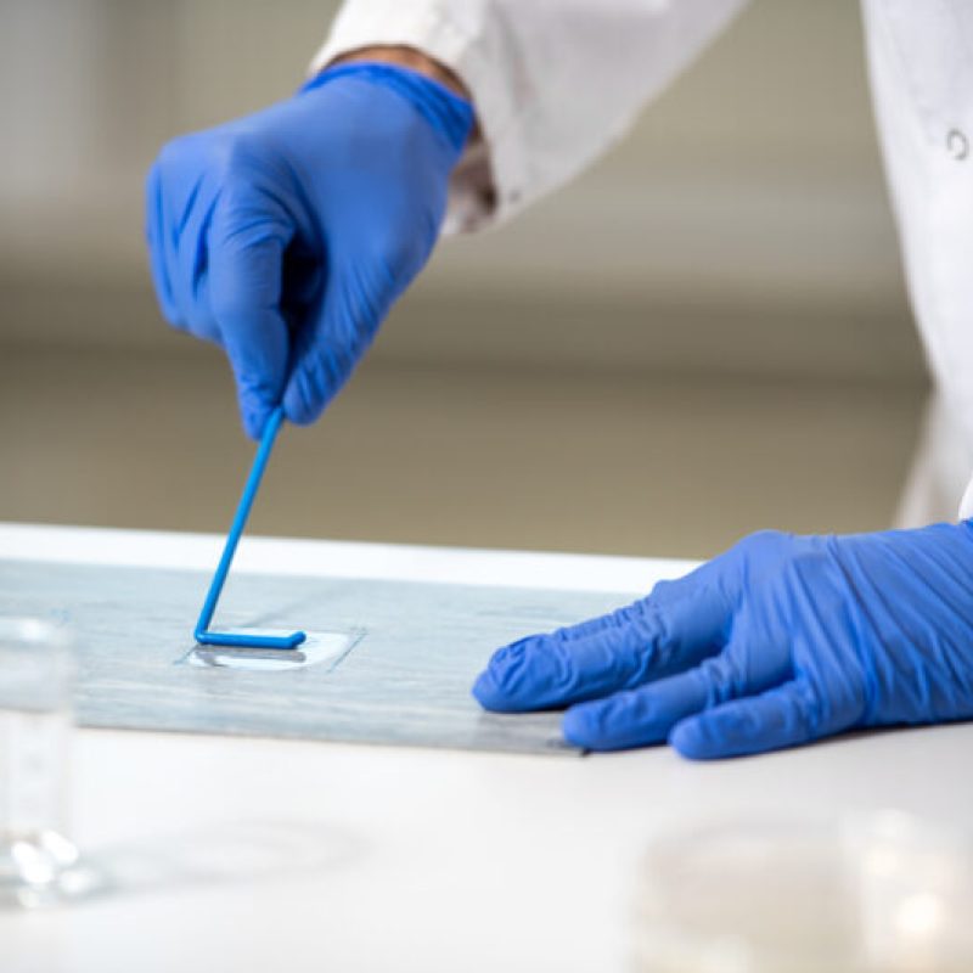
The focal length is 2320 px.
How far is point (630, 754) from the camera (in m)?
0.793
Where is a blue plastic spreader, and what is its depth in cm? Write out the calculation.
Position in the image: (228, 560)
Endpoints: (232, 645), (279, 406)
Apparent size = √((279 − 232)² + (645 − 406)²) = 244 px
Physical size ≈ 9.5 cm
Depth = focal length × physical size ÷ apparent size = 2320 × 9.5 ÷ 244 = 90.3 cm
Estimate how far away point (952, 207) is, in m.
1.016
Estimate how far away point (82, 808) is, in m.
0.738
